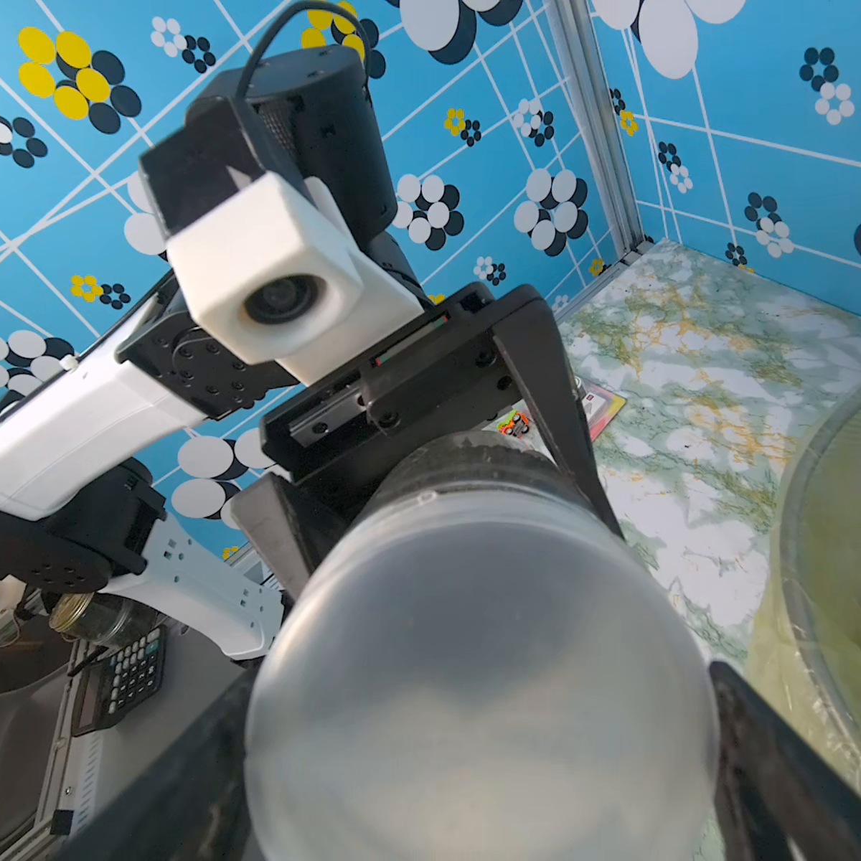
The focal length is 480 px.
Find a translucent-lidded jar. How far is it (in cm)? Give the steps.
Location: (505, 596)
Endpoints: (274, 646), (697, 646)
Size in the image = 697 − 274 = 423 px
Real size ≈ 7.0 cm
Distance from the camera = focal length × real size / size in the image = 480 × 7.0 / 423 = 7.9 cm
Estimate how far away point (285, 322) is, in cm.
11.6
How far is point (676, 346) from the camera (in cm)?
67.5
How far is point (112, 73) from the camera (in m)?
0.527
